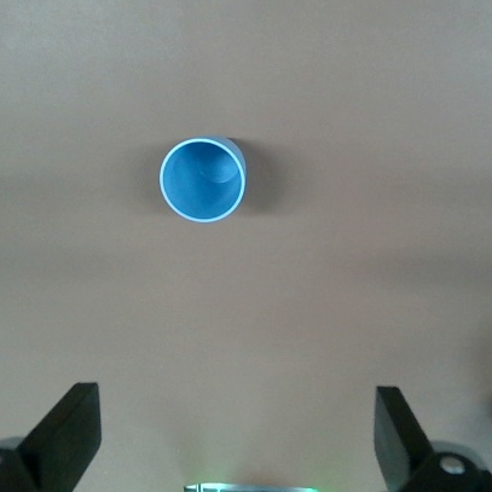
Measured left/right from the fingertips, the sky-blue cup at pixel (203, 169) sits 6.3 cm to the left.
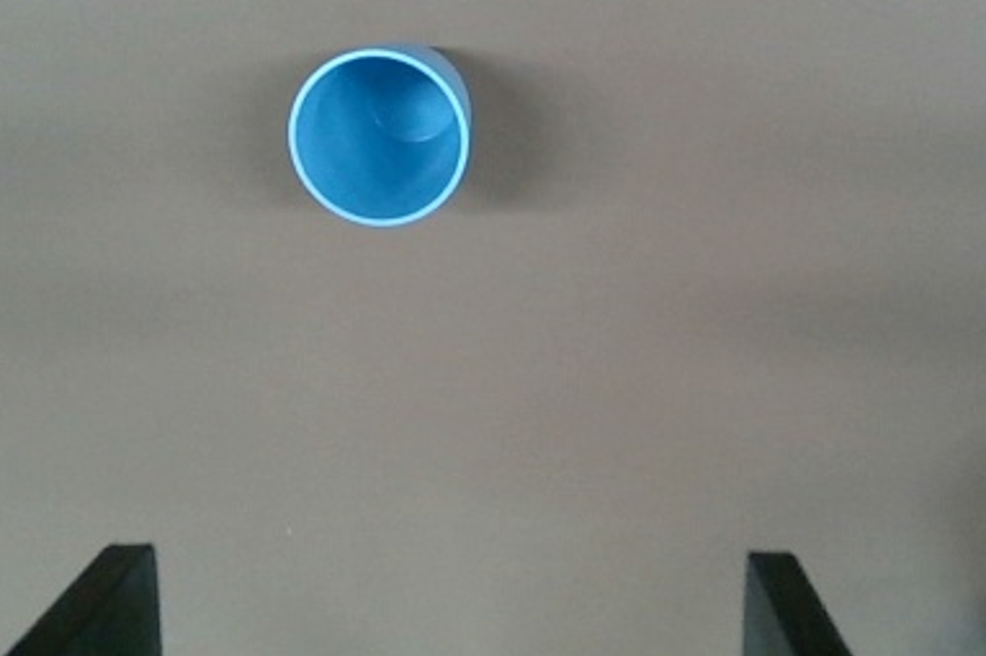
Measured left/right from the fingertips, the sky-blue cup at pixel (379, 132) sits 6.3 cm to the left.
